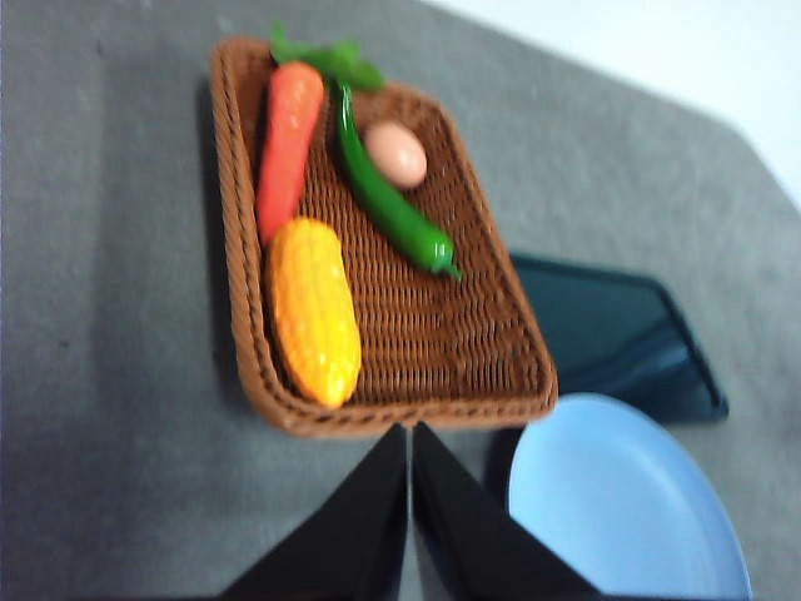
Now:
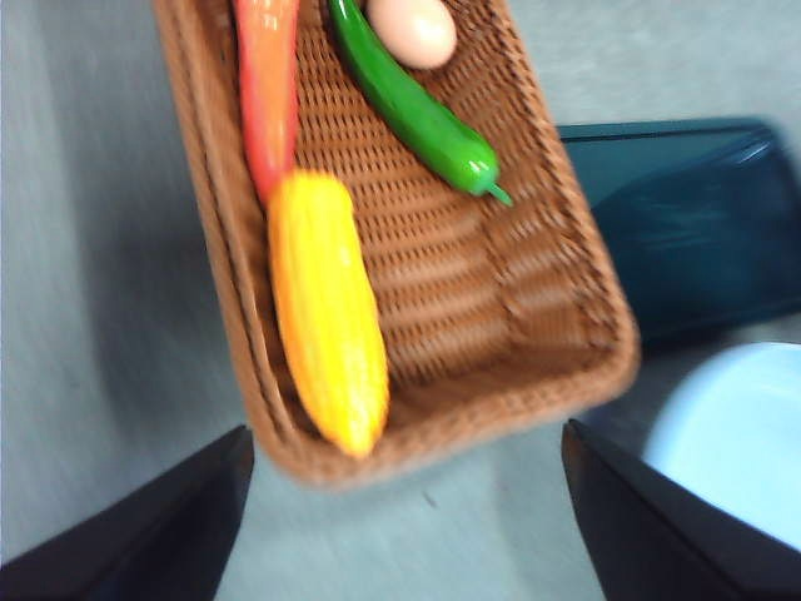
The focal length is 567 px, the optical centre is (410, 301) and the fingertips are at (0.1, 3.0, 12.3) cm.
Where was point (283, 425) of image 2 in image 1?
[270, 373]
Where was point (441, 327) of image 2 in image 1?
[398, 368]
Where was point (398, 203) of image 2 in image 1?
[371, 270]
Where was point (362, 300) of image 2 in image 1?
[346, 301]
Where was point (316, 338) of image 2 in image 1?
[310, 315]
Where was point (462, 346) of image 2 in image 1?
[414, 386]
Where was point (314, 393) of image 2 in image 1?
[300, 357]
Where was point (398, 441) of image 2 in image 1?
[363, 413]
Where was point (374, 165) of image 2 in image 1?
[355, 241]
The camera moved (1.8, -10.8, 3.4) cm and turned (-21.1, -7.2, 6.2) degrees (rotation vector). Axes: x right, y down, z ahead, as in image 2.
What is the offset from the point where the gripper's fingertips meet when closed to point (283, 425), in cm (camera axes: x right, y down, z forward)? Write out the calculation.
In image 1: (270, 373)
Lens distortion: small
Corrected for the turn = (270, 373) rotated by (21.1, 7.2, -6.2) degrees = (340, 173)
Disparity in y = 173 - 425 = -252 px
Pixels from centre = 173 - 301 = -128 px
Depth = (focal length * move down - pixels from centre * move ahead) / disparity = (567 * (-10.8) - (-128) * 3.4) / (-252) = (-6123.6 - (-435.2)) / (-252) = -5688.4 / (-252) = 22.6 cm
Right of the camera = (x - centre x) * depth / focal length = (283 - 410) * 22.6 / 567 = -5.1 cm
Down from the camera = (y - centre y) * depth / focal length = (425 - 301) * 22.6 / 567 = 4.9 cm
From the fingertips = (right, down, depth) - fingertips = (-5.1, 4.9, 22.6) - (0.1, 3.0, 12.3) = (-5.2, 1.9, 10.3) cm
Between the fingers? no
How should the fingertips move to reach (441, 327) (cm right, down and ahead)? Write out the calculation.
In image 1: (398, 368)
Lens distortion: small
Corrected for the turn = (398, 368) rotated by (21.1, 7.2, -6.2) degrees = (467, 153)
Disparity in y = 153 - 327 = -174 px
Pixels from centre = 153 - 301 = -148 px
Depth = (focal length * move down - pixels from centre * move ahead) / disparity = (567 * (-10.8) - (-148) * 3.4) / (-174) = (-6123.6 - (-503.2)) / (-174) = -5620.4 / (-174) = 32.3 cm
Right of the camera = (x - centre x) * depth / focal length = (441 - 410) * 32.3 / 567 = 1.8 cm
Down from the camera = (y - centre y) * depth / focal length = (327 - 301) * 32.3 / 567 = 1.5 cm
From the fingertips = (right, down, depth) - fingertips = (1.8, 1.5, 32.3) - (0.1, 3.0, 12.3) = (1.7, -1.5, 20.0) cm
Between the fingers? no
